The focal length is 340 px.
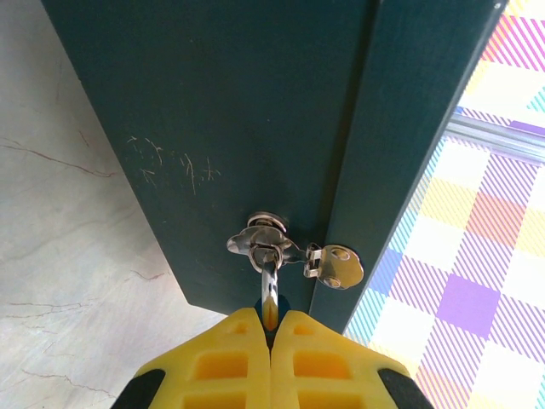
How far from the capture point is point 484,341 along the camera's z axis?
57.4 centimetres

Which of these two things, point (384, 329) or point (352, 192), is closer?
point (352, 192)

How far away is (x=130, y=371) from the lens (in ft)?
0.616

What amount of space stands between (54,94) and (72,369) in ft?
0.382

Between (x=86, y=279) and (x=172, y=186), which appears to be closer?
(x=172, y=186)

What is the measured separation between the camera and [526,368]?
551 mm

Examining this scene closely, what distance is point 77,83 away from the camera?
0.098m

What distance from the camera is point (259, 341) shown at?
0.073 metres

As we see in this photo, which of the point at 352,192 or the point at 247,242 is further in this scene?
the point at 247,242

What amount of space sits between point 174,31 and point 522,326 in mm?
725

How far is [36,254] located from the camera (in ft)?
0.348

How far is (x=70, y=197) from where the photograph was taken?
0.361ft

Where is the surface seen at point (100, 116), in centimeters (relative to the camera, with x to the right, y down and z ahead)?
(-4.3, -2.3, 8.5)

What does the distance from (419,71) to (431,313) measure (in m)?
0.653

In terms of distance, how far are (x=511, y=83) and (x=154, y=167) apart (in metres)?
0.674

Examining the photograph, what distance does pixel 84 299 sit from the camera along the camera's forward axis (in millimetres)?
134

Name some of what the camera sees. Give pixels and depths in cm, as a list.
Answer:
- thin shackle [269, 277]: 9.3 cm

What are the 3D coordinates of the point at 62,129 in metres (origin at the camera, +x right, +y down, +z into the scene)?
(-0.061, -0.023, 0.099)
